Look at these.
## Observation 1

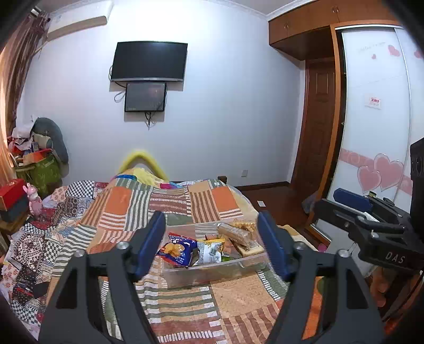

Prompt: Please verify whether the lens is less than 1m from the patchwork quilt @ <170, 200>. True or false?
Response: true

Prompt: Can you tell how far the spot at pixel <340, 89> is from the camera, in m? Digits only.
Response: 0.88

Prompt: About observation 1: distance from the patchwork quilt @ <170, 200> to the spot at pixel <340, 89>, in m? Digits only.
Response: 1.48

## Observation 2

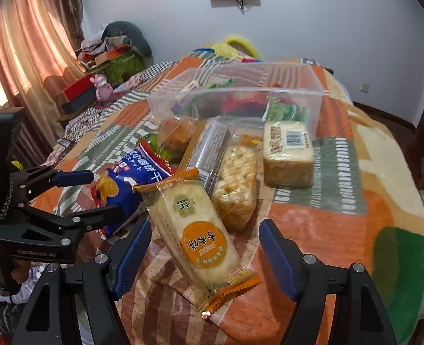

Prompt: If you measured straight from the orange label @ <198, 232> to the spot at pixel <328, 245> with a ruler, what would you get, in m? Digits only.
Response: 0.11

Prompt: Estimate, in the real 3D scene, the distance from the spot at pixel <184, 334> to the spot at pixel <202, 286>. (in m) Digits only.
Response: 0.05

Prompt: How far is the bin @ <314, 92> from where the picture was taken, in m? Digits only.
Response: 0.17

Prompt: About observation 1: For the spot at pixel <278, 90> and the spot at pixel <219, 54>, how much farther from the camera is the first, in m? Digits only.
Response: 0.39

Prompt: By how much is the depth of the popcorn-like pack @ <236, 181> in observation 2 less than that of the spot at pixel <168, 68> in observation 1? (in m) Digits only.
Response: 1.15

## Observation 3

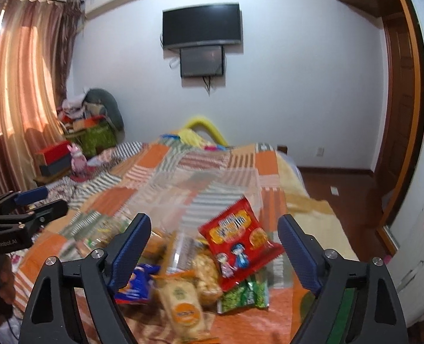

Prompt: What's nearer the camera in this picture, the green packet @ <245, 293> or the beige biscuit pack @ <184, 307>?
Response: beige biscuit pack

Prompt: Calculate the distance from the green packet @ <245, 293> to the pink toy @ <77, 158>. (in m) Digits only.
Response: 1.28

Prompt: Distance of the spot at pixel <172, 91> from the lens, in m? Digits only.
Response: 1.61

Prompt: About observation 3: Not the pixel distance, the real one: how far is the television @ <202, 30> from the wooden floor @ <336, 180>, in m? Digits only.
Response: 1.97

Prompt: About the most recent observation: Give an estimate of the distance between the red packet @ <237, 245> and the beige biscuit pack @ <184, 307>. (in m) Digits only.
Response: 0.10

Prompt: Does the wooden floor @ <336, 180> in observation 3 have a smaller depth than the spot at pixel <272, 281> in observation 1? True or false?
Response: false

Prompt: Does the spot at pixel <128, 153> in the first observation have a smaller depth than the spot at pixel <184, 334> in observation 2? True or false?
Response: false

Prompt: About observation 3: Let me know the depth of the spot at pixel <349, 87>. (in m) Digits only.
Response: 1.31

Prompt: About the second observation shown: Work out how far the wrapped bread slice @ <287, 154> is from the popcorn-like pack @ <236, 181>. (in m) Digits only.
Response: 0.07

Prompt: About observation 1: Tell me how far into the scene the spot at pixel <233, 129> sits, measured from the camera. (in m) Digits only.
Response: 1.82

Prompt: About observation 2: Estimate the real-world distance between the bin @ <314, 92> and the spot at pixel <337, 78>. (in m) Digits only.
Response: 1.64

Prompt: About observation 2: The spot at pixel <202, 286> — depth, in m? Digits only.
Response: 0.10

